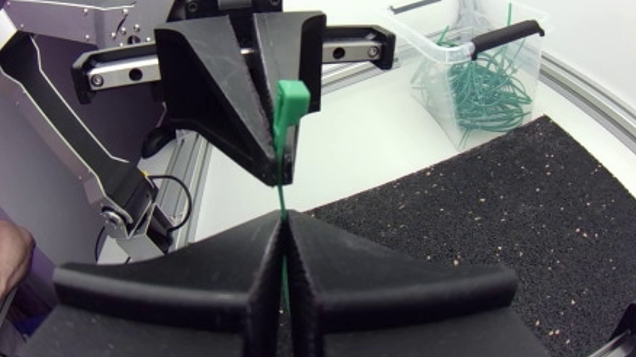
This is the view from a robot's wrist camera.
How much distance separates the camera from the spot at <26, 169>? 100.5cm
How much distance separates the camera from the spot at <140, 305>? 3.7cm
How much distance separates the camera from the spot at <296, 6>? 63.3cm
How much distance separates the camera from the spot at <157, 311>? 3.8cm
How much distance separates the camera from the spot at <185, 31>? 10.8cm
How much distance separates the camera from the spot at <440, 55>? 33.4cm
